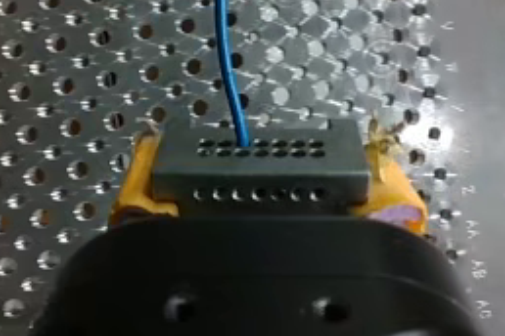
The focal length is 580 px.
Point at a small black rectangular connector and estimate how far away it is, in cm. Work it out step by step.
Location: (298, 174)
Opposite edges: (152, 175), (367, 165)
Apparent size = √((367 - 152)² + (175 - 165)²) = 215 px
Real size ≈ 4.2 cm
Distance = focal length · real size / apparent size = 580 · 4.2 / 215 = 11.3 cm
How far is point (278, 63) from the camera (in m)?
0.280
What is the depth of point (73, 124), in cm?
27.9
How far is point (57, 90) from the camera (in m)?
0.276
